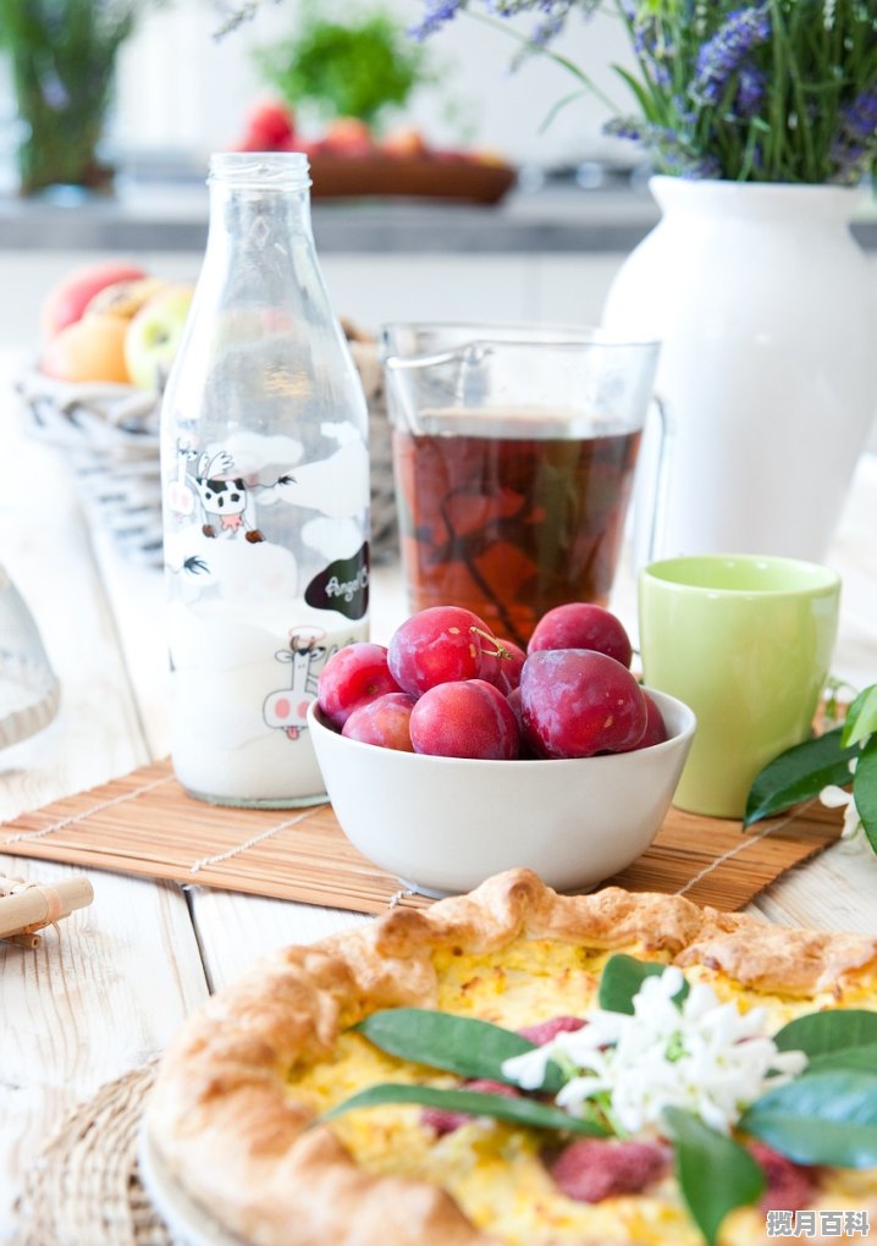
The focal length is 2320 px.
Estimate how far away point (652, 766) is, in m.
0.828
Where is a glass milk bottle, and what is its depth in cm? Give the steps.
Pixel: (260, 496)
Endpoints: (251, 805), (270, 158)
Span in the image = √((270 - 251)² + (805 - 158)²) = 647 px
Physical span ≈ 25.6 cm
Depth = focal length × physical span / span in the image = 2320 × 25.6 / 647 = 91.8 cm
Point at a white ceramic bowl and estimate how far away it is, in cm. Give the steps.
Pixel: (502, 809)
Endpoints: (334, 809), (667, 805)
Span in the image = √((667 - 334)² + (809 - 805)²) = 333 px
Physical span ≈ 11.8 cm
Depth = focal length × physical span / span in the image = 2320 × 11.8 / 333 = 82.2 cm
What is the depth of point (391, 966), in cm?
73.3
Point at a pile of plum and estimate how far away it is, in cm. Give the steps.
Pixel: (494, 689)
Endpoints: (319, 687), (647, 694)
Span in the image = √((647 - 319)² + (694 - 687)²) = 328 px
Physical span ≈ 11.8 cm
Depth = focal length × physical span / span in the image = 2320 × 11.8 / 328 = 83.5 cm
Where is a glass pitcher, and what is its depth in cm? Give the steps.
Pixel: (513, 463)
Endpoints: (501, 635), (520, 324)
Span in the image = √((520 - 501)² + (635 - 324)²) = 312 px
Physical span ≈ 14.6 cm
Depth = focal length × physical span / span in the image = 2320 × 14.6 / 312 = 108.6 cm
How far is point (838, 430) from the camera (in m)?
1.121
